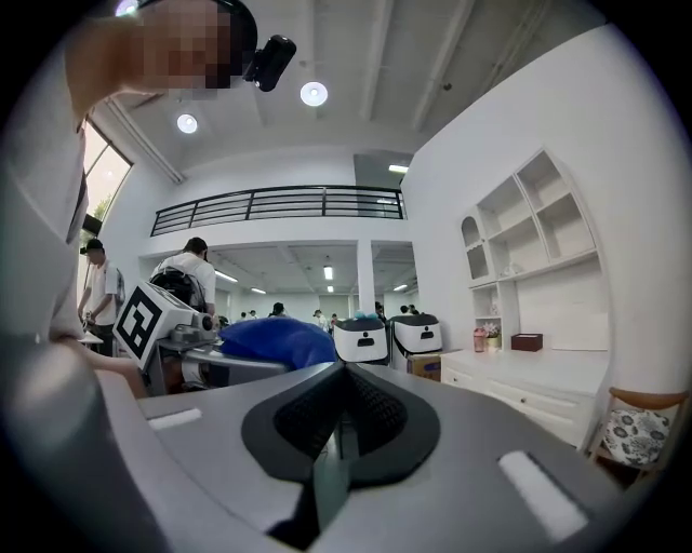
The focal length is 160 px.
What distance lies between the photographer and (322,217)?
2740mm

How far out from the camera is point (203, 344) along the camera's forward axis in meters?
0.144

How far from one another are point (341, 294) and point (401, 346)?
374.7cm

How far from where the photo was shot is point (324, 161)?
3.355m

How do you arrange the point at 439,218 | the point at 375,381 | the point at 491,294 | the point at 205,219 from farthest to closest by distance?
the point at 205,219, the point at 439,218, the point at 491,294, the point at 375,381

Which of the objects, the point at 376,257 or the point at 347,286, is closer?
the point at 376,257

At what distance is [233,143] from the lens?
2987 mm

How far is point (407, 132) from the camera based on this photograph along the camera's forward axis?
10.365ft

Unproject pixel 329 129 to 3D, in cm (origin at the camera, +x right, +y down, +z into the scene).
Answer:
(-40.0, -360.4, 310.7)

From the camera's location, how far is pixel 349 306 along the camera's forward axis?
5.260 metres

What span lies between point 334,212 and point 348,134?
222.9 centimetres

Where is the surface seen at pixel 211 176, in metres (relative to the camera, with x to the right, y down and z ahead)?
(-3.381, -2.572, 3.014)

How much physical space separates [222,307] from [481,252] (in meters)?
6.622

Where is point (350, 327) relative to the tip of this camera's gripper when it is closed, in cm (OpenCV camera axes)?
(5.5, 42.7, 144.5)

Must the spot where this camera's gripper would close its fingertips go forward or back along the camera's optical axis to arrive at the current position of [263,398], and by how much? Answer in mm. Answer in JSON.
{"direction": "back", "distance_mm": 50}

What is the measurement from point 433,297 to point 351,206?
88.92 inches

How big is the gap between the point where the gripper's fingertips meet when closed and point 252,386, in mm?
57

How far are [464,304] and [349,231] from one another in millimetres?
2019

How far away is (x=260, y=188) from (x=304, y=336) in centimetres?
392.5

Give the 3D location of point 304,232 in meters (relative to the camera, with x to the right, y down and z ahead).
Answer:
(-0.702, -0.777, 2.661)

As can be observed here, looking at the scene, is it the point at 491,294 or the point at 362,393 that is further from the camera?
the point at 491,294

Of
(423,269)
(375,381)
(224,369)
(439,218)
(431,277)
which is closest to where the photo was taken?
(375,381)

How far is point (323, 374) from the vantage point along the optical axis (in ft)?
0.309

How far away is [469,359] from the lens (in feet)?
2.830

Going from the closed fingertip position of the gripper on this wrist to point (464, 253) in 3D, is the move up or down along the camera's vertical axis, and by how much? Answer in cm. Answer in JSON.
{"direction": "up", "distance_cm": 27.9}

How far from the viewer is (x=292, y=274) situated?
4885 mm

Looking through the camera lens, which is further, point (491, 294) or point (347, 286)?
point (347, 286)
